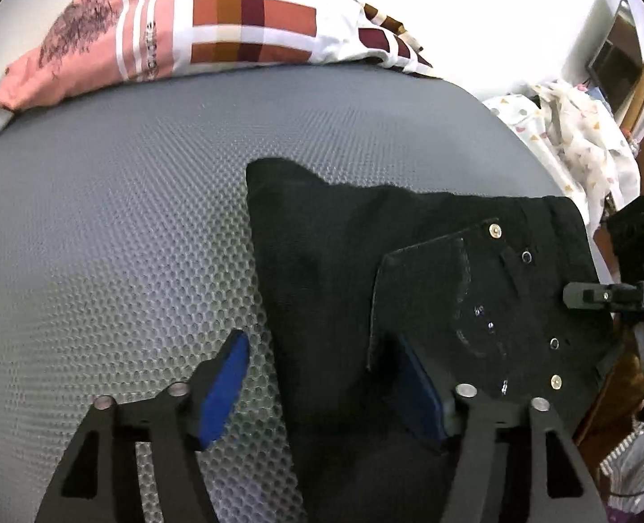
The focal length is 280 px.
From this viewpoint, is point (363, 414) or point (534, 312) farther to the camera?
point (534, 312)

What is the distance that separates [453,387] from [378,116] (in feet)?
1.018

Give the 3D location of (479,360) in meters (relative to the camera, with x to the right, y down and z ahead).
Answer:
(0.095, 0.060, 0.137)

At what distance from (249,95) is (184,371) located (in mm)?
281

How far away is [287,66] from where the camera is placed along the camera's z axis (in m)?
0.320

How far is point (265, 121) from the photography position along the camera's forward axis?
0.790 feet

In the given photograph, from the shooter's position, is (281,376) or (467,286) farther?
(467,286)

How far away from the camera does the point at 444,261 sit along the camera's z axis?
15.8 centimetres

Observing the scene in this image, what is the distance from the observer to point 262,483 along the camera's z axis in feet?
0.328

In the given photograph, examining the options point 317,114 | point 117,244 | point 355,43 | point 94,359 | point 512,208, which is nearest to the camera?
point 94,359

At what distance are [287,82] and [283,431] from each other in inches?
14.15

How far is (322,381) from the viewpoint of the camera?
0.400ft

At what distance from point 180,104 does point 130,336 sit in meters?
0.244

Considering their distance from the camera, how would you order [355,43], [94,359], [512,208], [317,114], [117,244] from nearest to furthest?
1. [94,359]
2. [117,244]
3. [512,208]
4. [317,114]
5. [355,43]

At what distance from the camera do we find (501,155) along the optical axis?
34.7 cm

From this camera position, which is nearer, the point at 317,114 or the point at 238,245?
the point at 238,245

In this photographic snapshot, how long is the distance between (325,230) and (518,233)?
0.491 feet

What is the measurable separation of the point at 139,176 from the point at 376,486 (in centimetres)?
25.7

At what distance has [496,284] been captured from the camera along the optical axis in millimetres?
158

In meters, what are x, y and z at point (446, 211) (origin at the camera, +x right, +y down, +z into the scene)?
(0.087, -0.035, 0.175)

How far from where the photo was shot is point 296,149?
22.6 centimetres

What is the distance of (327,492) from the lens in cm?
9.6

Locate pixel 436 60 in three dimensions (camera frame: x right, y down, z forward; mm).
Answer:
(262, -458, 462)
